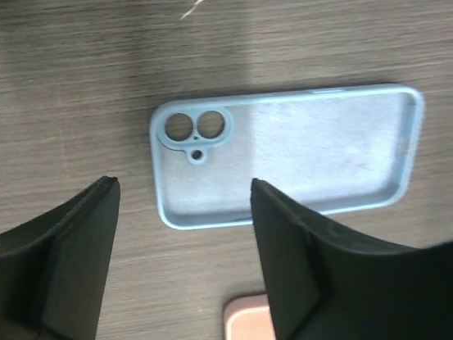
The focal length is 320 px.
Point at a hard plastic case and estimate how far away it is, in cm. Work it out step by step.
Position in the image: (335, 147)
Edge pixels: (153, 167), (416, 146)
Size in pixels = √((416 - 153)² + (167 - 146)²) = 264 px
True size ≈ 16.3 cm
Distance = focal length × true size / size in pixels = 320 × 16.3 / 264 = 19.8 cm
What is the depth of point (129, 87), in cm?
16.8
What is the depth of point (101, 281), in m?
0.119
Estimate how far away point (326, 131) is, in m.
0.188
